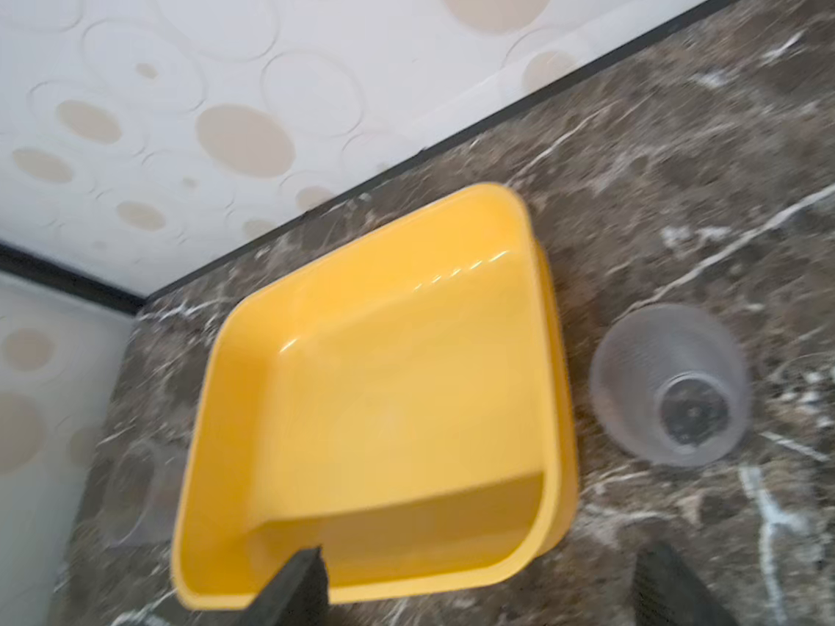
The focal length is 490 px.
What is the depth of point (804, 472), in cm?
26.2
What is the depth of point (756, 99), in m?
0.354
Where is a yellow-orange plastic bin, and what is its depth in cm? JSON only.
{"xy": [387, 441], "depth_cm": 41.0}
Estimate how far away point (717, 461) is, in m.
0.285
